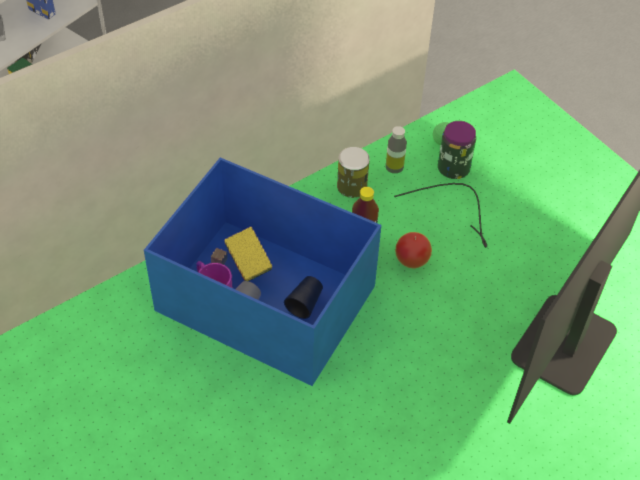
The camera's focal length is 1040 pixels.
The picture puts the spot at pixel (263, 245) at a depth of 8 ft.
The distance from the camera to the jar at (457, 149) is 8 ft.
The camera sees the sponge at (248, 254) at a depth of 8 ft.
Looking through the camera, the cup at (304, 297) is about 7 ft away.
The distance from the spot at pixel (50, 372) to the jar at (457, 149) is 4 ft.
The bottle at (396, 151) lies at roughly 8 ft from the camera.
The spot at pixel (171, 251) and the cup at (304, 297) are 1 ft apart.
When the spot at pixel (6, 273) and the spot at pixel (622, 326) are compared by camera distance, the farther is the spot at pixel (6, 273).
